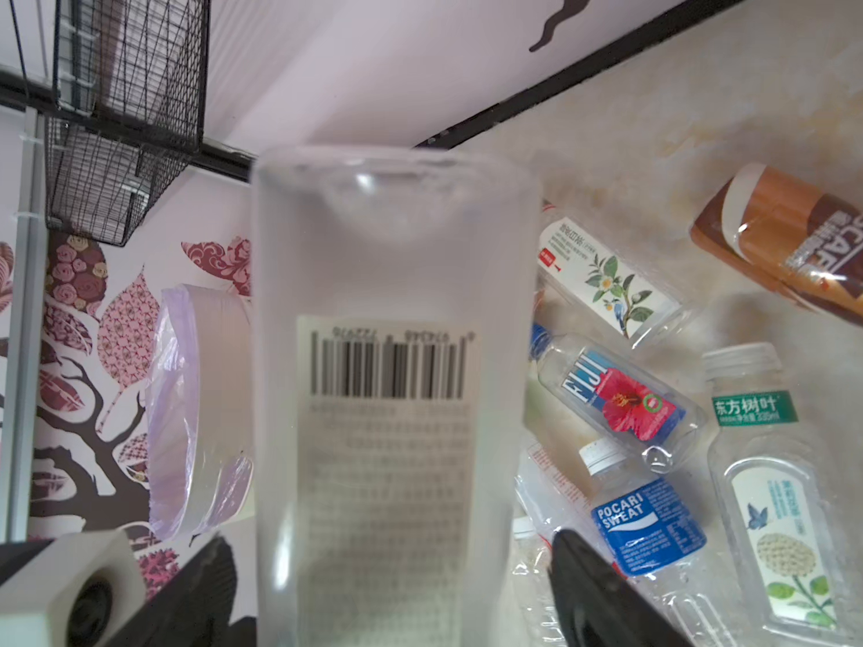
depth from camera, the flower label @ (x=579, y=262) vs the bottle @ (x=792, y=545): farther
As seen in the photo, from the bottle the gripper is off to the left.
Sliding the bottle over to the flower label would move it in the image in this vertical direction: up.
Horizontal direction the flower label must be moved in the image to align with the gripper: left.
